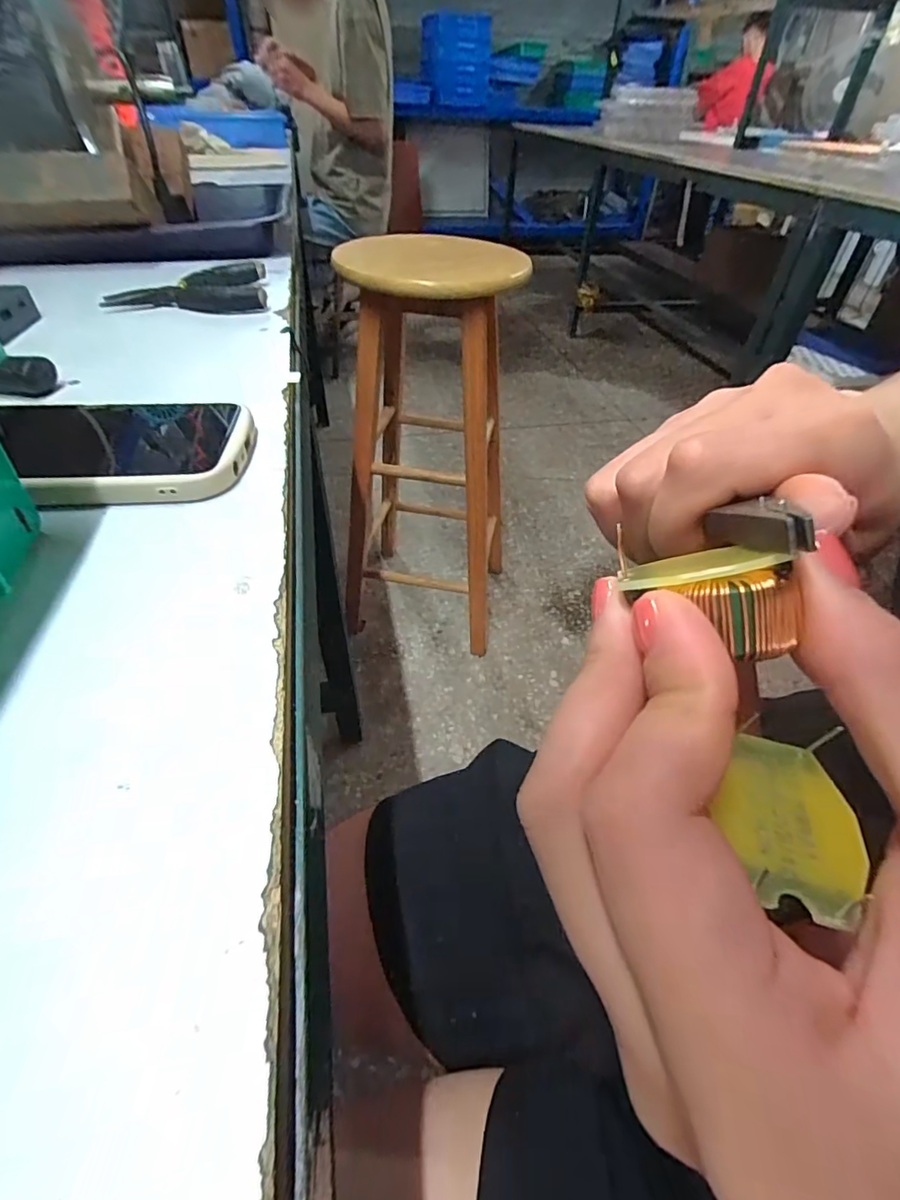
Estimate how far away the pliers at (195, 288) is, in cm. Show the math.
Opposite edges: (99, 302), (265, 292)
Real size parallel to the image plane ≈ 13.9 cm
Size in the image = √((265 − 99)² + (302 − 292)²) = 166 px
Focal length ≈ 520 px
Distance from the camera = focal length × real size ÷ size in the image = 520 × 13.9 ÷ 166 = 43.5 cm
